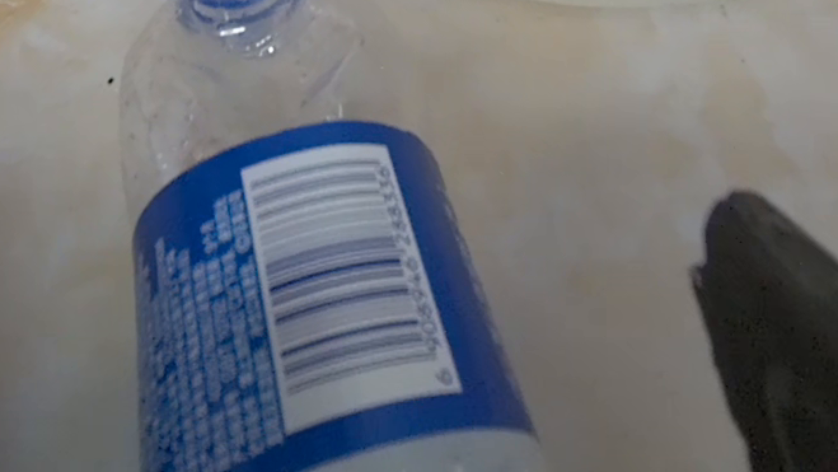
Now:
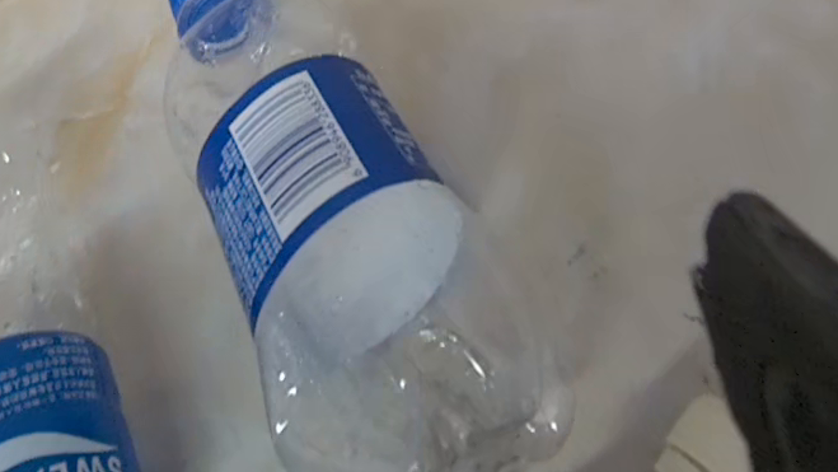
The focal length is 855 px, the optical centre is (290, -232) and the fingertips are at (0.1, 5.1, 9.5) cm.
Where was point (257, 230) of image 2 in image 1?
[243, 379]
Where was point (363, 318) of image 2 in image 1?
out of view
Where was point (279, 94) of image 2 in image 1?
[336, 164]
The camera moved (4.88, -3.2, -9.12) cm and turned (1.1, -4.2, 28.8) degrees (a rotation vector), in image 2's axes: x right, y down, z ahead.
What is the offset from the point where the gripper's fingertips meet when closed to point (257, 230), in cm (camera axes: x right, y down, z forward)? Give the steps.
Match in image 1: (243, 379)
Lens distortion: small
With the camera's turn undone = (243, 379) rotated by (-1.1, 4.2, -28.8) degrees = (615, 341)
Parallax in x = 615 − 257 = 358 px
Pixels from centre = 615 − 290 = 325 px
Depth = (focal length × move right − pixels from centre × move ahead) ÷ parallax = (855 × 4.88 − 325 × (-9.12)) ÷ 358 = (4172.4 − (-2964)) ÷ 358 = 7136.4 ÷ 358 = 19.9 cm
Right of the camera ≈ -0.8 cm
Down from the camera ≈ 10.1 cm
From the fingertips = (right, down, depth) − fingertips = (-0.8, 10.1, 19.9) − (0.1, 5.1, 9.5) = (-0.9, 5.0, 10.4) cm
Between the fingers? no
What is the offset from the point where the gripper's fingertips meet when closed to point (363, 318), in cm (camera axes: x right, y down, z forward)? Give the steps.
Match in image 1: out of view, so can't triangulate
Estimated depth ≈ 19.4 cm
Right of the camera ≈ 1.7 cm
Down from the camera ≈ 11.7 cm
From the fingertips = (right, down, depth) − fingertips = (1.7, 11.7, 19.4) − (0.1, 5.1, 9.5) = (1.6, 6.6, 9.9) cm
Between the fingers? no
